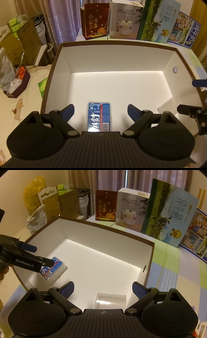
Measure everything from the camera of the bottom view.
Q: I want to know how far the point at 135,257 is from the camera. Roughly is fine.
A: about 28 cm
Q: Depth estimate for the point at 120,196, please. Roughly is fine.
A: about 34 cm
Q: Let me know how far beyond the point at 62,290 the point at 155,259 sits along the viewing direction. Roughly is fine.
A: about 24 cm
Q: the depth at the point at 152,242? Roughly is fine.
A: about 22 cm
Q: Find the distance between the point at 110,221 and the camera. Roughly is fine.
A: about 48 cm
